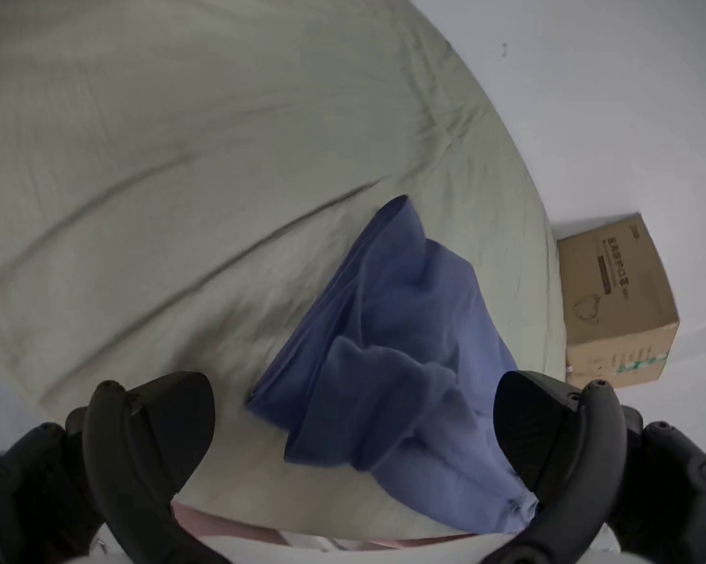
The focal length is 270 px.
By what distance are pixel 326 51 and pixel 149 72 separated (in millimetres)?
169

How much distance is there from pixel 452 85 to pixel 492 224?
32.7 cm

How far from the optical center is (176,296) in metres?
0.090

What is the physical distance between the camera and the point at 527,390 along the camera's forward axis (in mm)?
70

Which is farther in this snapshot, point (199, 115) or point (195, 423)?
point (199, 115)

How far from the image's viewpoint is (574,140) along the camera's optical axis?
72.9 cm

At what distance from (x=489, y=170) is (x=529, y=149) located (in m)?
0.718

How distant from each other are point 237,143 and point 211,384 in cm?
11.6

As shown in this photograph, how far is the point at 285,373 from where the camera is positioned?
0.112m

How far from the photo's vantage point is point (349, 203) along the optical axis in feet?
0.543

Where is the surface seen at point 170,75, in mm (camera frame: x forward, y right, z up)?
(96, -102, 110)

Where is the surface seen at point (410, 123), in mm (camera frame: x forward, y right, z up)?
(255, 63, 169)

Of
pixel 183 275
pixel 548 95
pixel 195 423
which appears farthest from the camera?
pixel 548 95

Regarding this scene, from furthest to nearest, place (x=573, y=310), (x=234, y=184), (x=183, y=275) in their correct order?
1. (x=573, y=310)
2. (x=234, y=184)
3. (x=183, y=275)

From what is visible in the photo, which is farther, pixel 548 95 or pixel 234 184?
pixel 548 95

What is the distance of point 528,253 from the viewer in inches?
19.94

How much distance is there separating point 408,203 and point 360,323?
109mm

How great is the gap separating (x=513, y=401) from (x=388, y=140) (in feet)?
0.716

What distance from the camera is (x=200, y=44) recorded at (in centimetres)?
10.9

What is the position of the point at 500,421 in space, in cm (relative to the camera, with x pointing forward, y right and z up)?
(8.2, 5.3, -5.2)

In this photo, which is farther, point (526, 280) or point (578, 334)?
point (578, 334)

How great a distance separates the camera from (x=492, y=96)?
763mm

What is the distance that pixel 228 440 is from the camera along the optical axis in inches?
3.58
